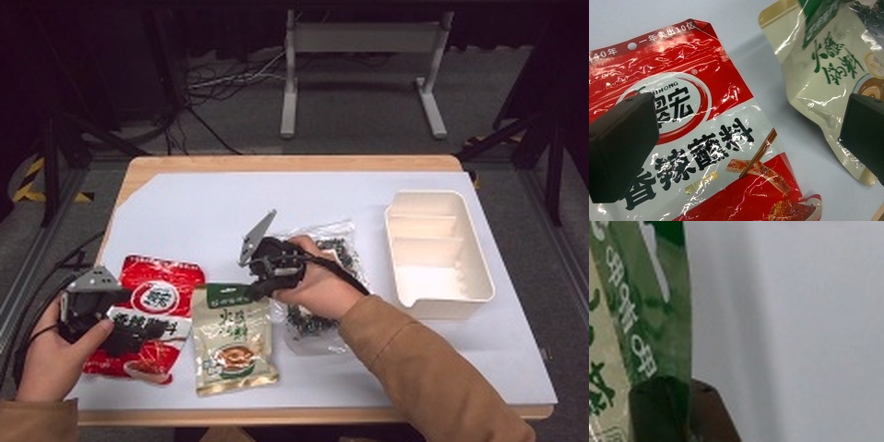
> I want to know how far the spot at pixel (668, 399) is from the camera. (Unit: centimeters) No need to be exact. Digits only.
10
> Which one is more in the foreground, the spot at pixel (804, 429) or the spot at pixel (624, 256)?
spot at pixel (624, 256)
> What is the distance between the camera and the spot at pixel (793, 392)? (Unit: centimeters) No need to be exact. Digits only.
17
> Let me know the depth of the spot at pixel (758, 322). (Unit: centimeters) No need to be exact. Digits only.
18
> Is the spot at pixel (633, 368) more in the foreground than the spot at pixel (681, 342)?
No
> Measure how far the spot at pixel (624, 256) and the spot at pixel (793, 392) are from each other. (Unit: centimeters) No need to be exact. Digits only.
9
